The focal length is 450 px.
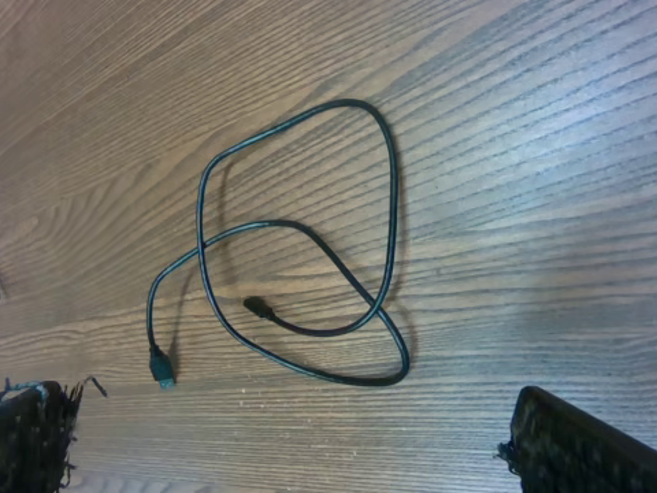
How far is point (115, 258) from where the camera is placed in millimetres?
407

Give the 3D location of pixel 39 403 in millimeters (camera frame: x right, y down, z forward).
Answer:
(-54, 29, 79)

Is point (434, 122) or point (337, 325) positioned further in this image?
point (337, 325)

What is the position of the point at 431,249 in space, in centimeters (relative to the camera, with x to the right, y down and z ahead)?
(6.3, 0.2, 27.7)

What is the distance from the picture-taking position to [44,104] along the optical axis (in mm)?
442

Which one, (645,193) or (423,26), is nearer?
(645,193)

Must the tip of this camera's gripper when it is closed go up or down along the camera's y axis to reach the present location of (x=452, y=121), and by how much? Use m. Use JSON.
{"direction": "up", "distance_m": 0.108}

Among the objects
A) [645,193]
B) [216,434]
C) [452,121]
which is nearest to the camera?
[645,193]

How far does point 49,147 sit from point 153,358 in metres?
0.26

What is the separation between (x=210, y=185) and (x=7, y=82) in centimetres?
32.0

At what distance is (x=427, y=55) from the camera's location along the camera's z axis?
0.886 ft

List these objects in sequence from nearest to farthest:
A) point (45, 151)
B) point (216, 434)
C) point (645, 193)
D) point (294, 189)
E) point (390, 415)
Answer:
point (645, 193)
point (390, 415)
point (294, 189)
point (216, 434)
point (45, 151)

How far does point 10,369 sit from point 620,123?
0.63m

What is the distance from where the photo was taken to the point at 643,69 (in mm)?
226

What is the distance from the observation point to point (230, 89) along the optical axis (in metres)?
0.34

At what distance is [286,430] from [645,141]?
287mm

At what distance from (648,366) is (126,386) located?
403 millimetres

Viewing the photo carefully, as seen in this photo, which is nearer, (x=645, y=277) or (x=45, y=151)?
(x=645, y=277)

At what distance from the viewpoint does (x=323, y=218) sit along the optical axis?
0.31 meters

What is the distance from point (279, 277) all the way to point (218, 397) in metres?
0.12

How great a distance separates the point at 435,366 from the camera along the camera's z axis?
0.28 metres

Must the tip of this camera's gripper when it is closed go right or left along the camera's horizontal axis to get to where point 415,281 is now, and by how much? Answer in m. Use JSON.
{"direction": "right", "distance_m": 0.061}

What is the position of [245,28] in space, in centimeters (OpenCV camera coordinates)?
(-6.2, -16.3, 32.6)

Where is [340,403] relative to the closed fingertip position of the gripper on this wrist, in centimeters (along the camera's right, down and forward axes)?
(1.4, 7.5, 21.7)

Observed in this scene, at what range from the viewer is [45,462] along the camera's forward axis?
0.08 meters

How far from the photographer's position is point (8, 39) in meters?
0.46

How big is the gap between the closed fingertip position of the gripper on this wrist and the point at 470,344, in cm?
20.0
